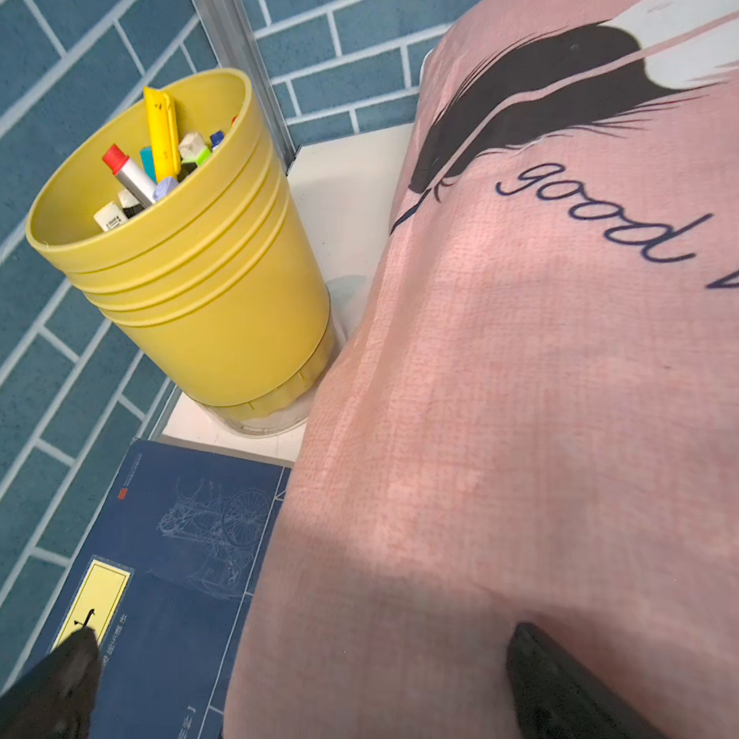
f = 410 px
Prompt: Which is closer to the hand's fingertips, the navy book or the fabric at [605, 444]?
1) the navy book
2) the fabric
Response: 2)

